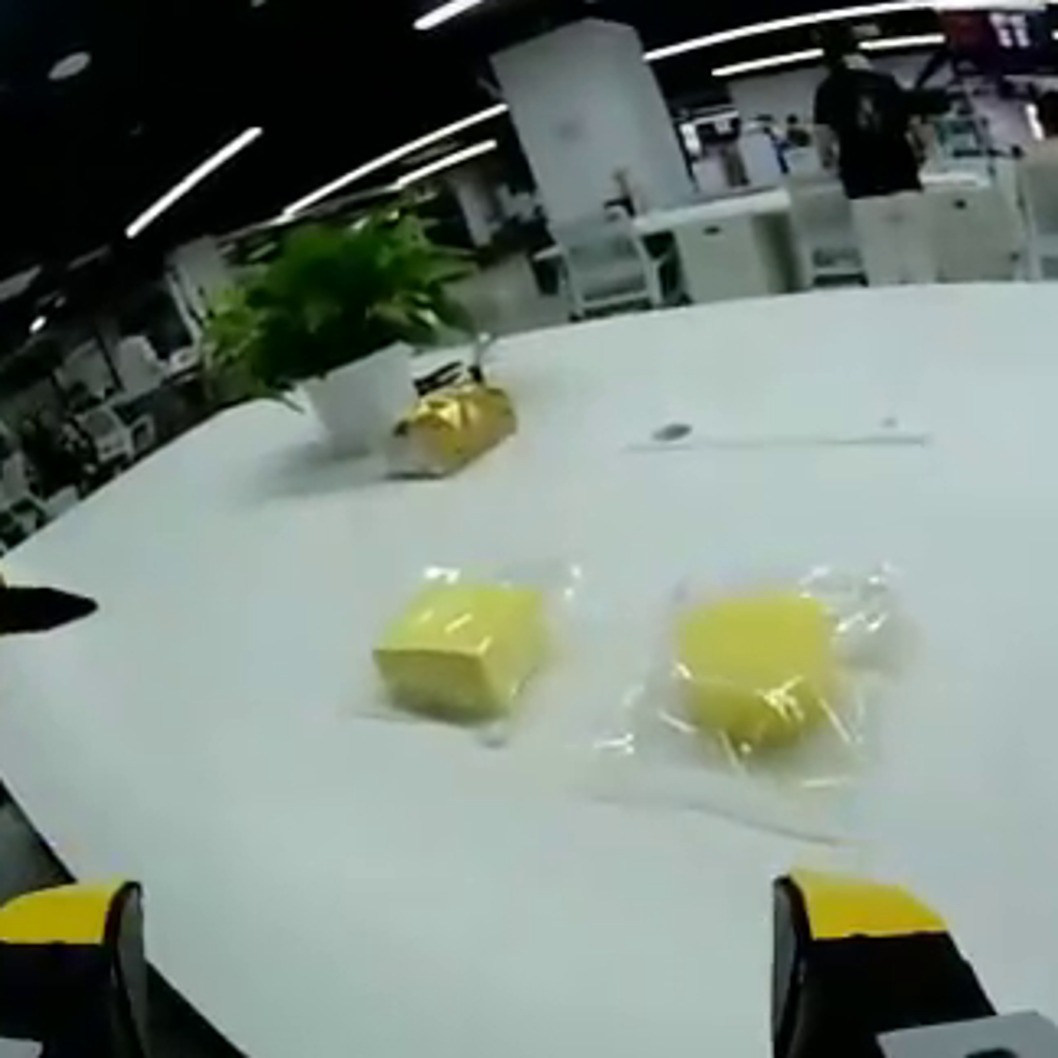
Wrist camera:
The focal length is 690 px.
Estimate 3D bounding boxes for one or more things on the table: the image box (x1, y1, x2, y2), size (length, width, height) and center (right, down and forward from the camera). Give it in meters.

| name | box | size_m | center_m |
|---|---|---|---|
| yellow sponge | [676, 591, 839, 751] | [0.071, 0.062, 0.040] | [0.109, 0.069, 0.303] |

